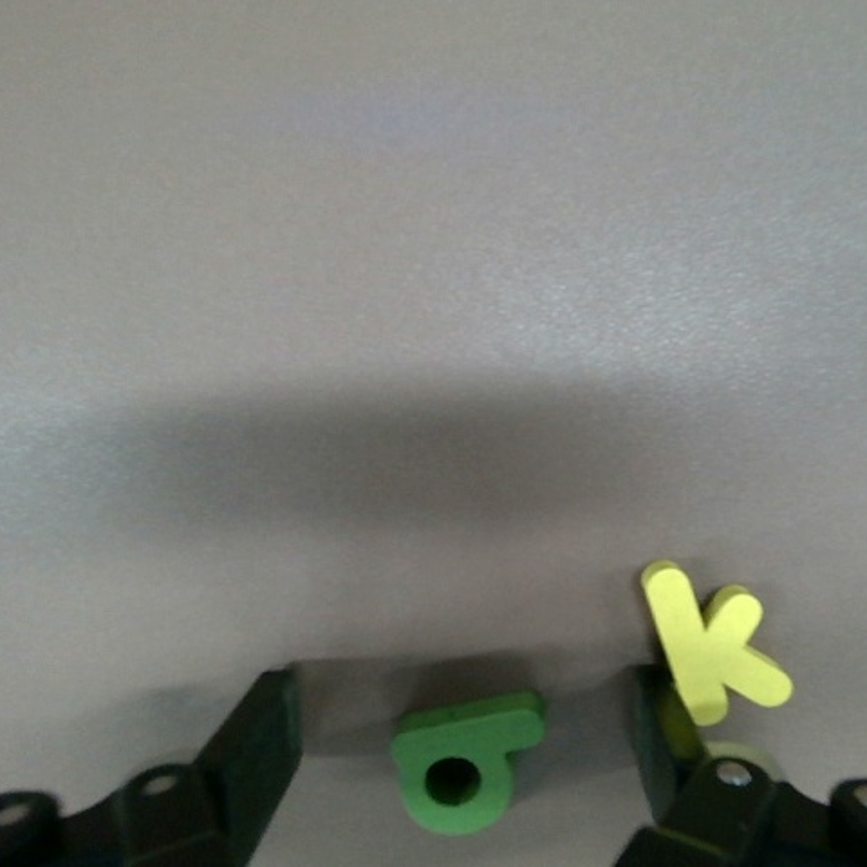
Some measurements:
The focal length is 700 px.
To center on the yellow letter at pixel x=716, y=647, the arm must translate right.
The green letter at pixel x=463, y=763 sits 17mm from the gripper's fingertips.
